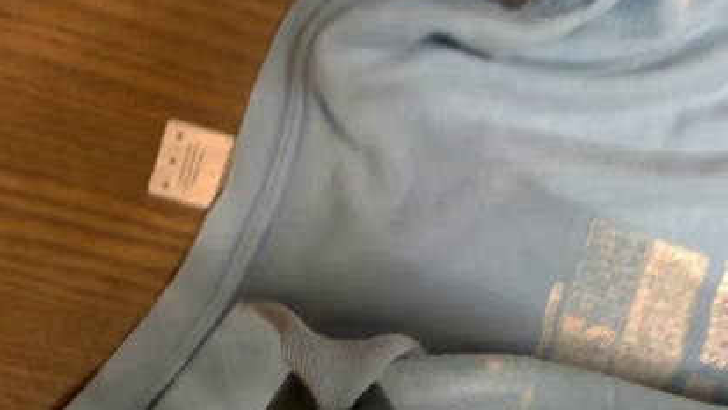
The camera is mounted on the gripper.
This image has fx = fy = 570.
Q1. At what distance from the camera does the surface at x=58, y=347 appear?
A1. 19.6cm

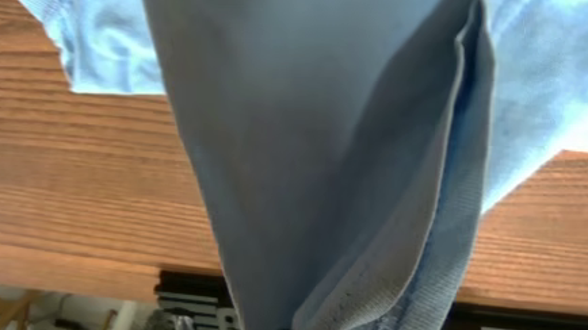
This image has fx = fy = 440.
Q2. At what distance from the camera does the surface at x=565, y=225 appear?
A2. 26.1cm

